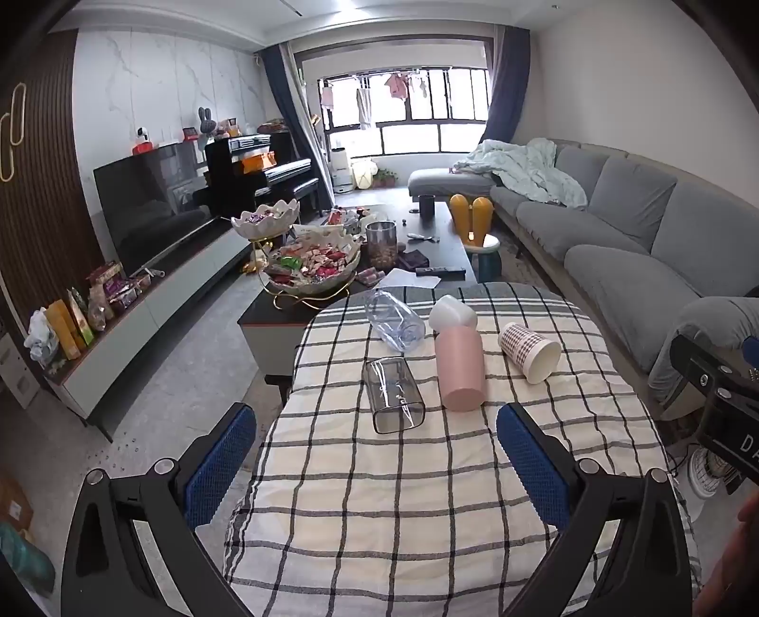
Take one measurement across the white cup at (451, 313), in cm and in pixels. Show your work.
Physical span ≈ 7.7 cm
Opposite edges: (429, 315), (474, 311)
Apparent span = √((474 - 429)² + (315 - 311)²) = 45 px
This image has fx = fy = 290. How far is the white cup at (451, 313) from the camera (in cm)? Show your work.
Depth = focal length × physical span / apparent span = 290 × 7.7 / 45 = 49.6 cm
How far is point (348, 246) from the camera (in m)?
0.861
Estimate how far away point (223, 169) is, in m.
1.947
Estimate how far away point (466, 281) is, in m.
0.834
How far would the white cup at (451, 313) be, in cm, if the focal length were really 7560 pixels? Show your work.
Depth = focal length × physical span / apparent span = 7560 × 7.7 / 45 = 1293.6 cm
